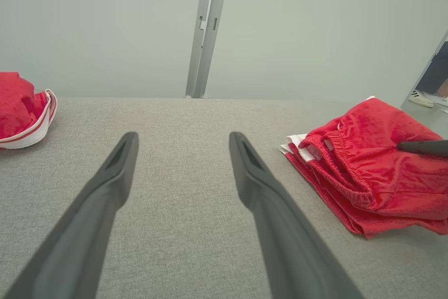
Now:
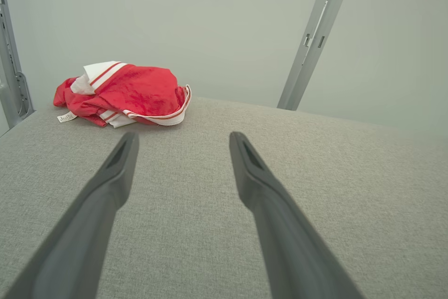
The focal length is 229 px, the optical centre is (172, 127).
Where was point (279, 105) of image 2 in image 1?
[188, 91]
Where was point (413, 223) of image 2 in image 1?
[303, 207]
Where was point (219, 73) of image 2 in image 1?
[119, 66]
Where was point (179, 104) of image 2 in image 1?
[34, 117]
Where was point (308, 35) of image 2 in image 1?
[201, 18]
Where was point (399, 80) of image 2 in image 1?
[288, 54]
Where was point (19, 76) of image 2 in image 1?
out of view
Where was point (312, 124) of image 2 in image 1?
[208, 111]
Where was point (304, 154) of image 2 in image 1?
[195, 150]
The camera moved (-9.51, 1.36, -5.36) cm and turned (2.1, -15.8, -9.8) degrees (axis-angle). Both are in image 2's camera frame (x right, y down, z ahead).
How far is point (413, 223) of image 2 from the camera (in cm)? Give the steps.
Same point in image 1: (303, 207)
Lens distortion: too large to triangulate
Depth by eye: about 25.8 cm
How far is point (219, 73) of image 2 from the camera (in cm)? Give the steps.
Same point in image 1: (119, 66)
Lens distortion: small
Corrected for the turn = (119, 66) rotated by (-2.1, 15.8, 9.8) degrees = (193, 73)
Parallax in x = 193 - 219 = -26 px
Pixels from centre = 193 - 172 = 21 px
Depth = (focal length * move right - pixels from centre * move ahead) / parallax = (229 * (-9.51) - 21 * (-5.36)) / (-26) = (-2177.79 - (-112.56)) / (-26) = -2065.23 / (-26) = 79.4 cm
